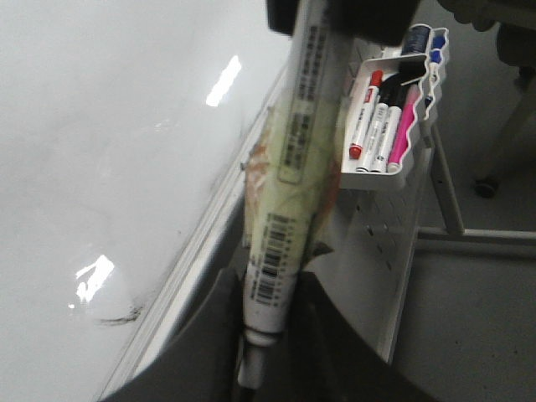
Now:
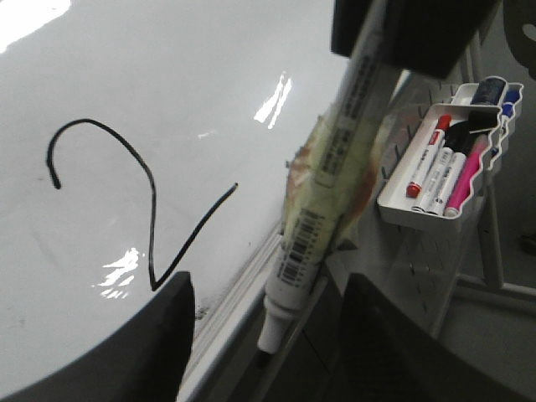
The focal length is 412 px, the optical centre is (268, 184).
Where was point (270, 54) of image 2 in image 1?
[173, 29]
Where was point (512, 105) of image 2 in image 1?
[440, 50]
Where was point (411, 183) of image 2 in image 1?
[352, 145]
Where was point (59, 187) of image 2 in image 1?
out of view
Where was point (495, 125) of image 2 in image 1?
[424, 73]
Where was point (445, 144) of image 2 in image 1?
[380, 100]
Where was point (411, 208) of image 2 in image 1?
[355, 170]
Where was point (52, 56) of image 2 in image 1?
out of view
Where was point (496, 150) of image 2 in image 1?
[430, 98]
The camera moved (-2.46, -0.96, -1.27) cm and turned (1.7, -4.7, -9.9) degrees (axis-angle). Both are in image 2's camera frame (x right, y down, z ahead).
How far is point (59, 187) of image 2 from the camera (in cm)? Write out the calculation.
In image 1: out of view, so can't triangulate
Depth by eye ≈ 21.8 cm
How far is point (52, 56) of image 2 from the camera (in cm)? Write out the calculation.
In image 1: out of view, so can't triangulate
Depth by eye ≈ 23.9 cm
